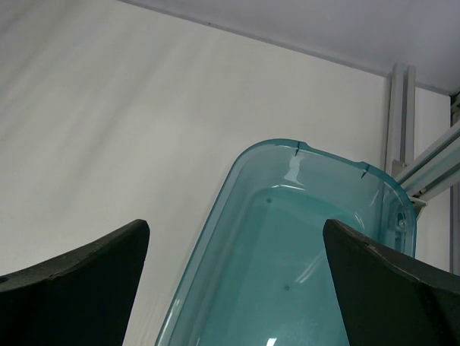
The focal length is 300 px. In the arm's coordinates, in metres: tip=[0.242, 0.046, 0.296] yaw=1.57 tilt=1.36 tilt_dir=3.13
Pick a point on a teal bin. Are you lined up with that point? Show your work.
Teal bin: at (255, 300)
Where the gripper would land if lowered vertically: (223, 298)
Error right in the picture: about 0.044 m
Error up in the picture: about -0.002 m
Picture right, in the arm's axes = (cos(yaw), sin(yaw)) = (cos(1.57), sin(1.57)) = (0.001, 1.000)
Picture up, in the arm's axes = (-sin(yaw), cos(yaw)) = (-1.000, 0.001)
Move = error right * picture right + error up * picture up = 0.044 * (0.001, 1.000) + (-0.002) * (-1.000, 0.001) = (0.002, 0.044) m
New position = tip + move = (0.242, 0.046) + (0.002, 0.044) = (0.244, 0.090) m
Distance to move = sqrt(0.002^2 + 0.044^2) = 0.044 m
Lined up (within 0.02 m)? 0.044 >= 0.02, so no
